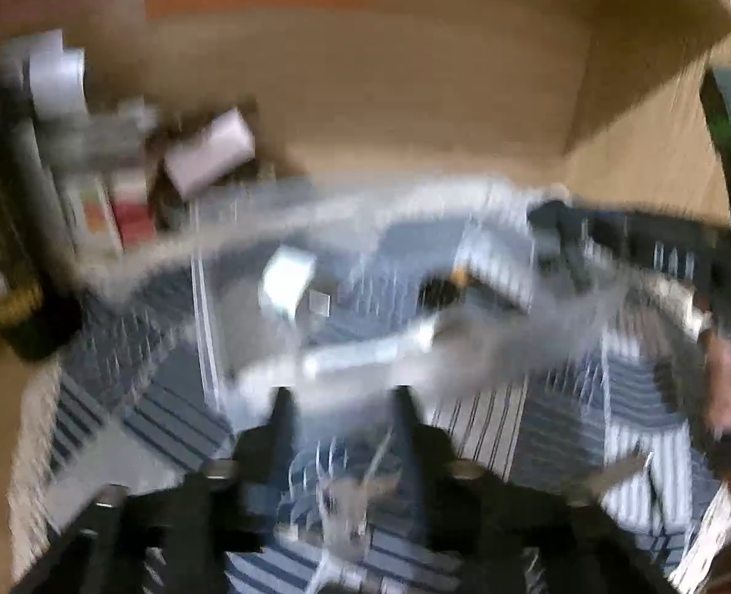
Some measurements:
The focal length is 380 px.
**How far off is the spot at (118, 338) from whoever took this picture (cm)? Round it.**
22 centimeters

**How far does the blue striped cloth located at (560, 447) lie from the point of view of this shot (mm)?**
201 millimeters

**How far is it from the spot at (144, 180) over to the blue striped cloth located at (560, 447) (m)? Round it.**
0.34 meters

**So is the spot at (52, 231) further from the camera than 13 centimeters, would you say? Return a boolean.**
True

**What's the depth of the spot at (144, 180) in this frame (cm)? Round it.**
23 centimeters

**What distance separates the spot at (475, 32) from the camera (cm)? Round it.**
32 centimeters

